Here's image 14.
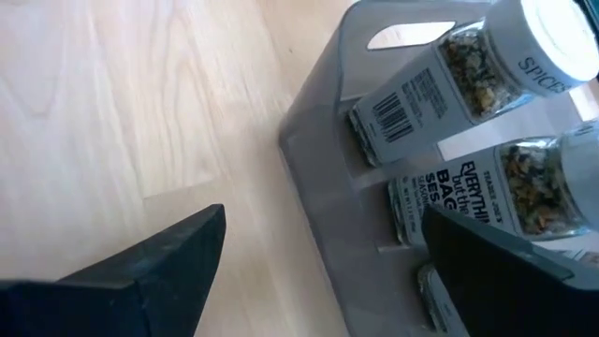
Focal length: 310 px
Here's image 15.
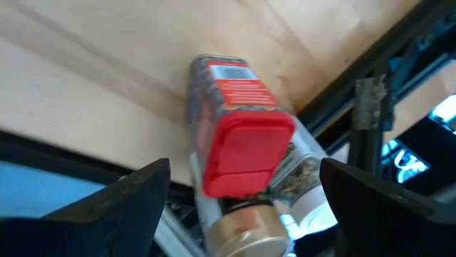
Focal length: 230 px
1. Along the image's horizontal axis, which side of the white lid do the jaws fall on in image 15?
left
